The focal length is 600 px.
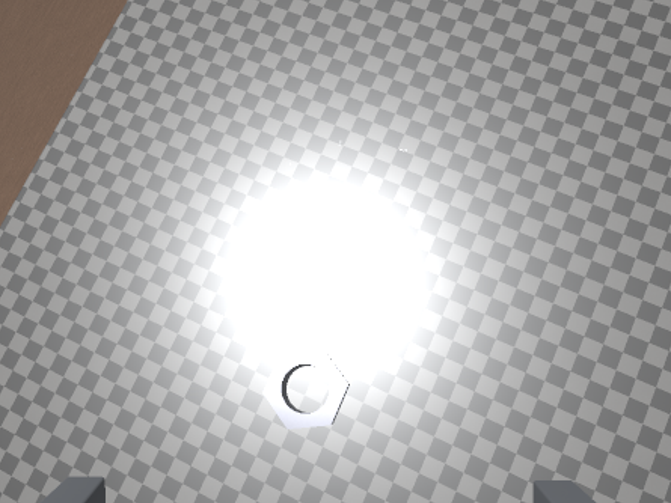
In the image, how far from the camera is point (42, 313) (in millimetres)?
289

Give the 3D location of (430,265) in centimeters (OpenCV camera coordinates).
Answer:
(4.4, 0.7, 28.4)

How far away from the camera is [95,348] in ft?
0.931

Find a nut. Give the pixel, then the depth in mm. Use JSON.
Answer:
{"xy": [281, 395], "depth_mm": 257}

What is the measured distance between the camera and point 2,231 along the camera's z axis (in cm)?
30.1

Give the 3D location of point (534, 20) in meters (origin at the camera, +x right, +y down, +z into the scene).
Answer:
(0.099, -0.115, 0.310)

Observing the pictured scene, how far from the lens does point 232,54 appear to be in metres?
0.316

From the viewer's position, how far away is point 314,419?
25.4cm

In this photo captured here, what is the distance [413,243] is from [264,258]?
0.233ft

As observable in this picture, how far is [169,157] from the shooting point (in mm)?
305

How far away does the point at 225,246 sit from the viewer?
0.292m

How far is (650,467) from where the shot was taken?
0.259 meters
